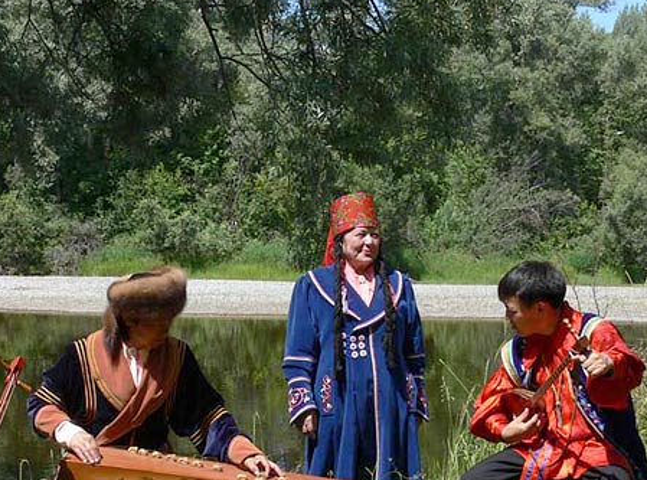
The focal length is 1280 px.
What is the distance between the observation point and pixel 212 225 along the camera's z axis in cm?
2635

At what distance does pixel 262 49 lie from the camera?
728cm

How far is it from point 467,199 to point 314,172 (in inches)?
811

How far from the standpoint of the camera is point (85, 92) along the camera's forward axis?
7920 mm

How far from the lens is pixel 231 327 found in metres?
19.4

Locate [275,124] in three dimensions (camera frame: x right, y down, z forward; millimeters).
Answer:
(-265, -639, 7121)

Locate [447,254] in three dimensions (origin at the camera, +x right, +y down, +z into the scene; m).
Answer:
(2.48, 0.29, 25.60)

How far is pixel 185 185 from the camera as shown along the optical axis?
27404 millimetres

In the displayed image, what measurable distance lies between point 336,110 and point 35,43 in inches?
100

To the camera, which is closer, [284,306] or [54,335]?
[54,335]

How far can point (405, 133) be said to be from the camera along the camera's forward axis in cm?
755

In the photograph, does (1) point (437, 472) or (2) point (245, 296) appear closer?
(1) point (437, 472)

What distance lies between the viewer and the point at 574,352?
4017 millimetres

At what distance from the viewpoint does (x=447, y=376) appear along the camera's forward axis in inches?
530

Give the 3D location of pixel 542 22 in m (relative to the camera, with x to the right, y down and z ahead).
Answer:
(4.76, -4.73, 28.17)

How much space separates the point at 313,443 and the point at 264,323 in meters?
15.0

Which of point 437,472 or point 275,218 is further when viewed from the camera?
point 275,218

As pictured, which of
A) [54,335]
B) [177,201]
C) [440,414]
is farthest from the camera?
[177,201]

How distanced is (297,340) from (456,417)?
20.8ft

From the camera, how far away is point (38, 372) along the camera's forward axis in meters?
15.1

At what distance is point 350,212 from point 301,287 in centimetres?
36

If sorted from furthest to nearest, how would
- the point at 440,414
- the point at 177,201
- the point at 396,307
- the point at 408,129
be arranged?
the point at 177,201, the point at 440,414, the point at 408,129, the point at 396,307

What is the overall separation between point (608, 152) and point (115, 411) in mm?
25869
